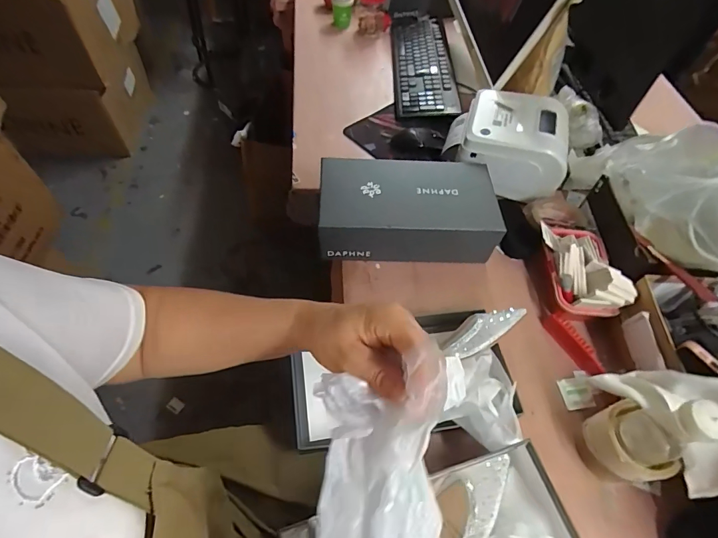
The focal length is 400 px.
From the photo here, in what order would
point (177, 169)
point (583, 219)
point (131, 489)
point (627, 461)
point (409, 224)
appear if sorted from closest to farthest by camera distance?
point (131, 489) → point (627, 461) → point (409, 224) → point (583, 219) → point (177, 169)

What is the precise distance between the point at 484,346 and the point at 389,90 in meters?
0.667

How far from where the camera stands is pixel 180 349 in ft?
1.191

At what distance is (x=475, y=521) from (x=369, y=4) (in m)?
1.193

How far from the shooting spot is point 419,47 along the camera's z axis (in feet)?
3.435

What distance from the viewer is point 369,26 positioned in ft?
3.582

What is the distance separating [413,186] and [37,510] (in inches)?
23.69

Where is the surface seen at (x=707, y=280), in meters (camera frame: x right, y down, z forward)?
(0.513, 0.017, 0.596)

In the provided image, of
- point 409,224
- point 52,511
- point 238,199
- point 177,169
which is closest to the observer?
point 52,511

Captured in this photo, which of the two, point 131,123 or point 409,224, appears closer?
point 409,224

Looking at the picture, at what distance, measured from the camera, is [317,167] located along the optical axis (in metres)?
0.827

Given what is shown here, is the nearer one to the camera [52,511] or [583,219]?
[52,511]

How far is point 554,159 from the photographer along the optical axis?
0.713 m

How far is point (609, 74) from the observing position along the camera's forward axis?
0.919 meters

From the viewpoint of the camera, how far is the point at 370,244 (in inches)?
26.31

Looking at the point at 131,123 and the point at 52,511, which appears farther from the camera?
the point at 131,123

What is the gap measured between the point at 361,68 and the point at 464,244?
59.2 cm

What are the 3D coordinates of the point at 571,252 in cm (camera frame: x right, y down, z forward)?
(33.4, -2.7, 63.7)

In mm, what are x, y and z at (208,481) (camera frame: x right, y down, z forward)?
(-143, 202, 384)

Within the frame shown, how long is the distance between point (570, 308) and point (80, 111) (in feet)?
6.008

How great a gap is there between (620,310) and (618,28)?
62.1 cm

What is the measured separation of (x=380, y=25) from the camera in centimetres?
111.2

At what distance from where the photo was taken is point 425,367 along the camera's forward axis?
244 mm
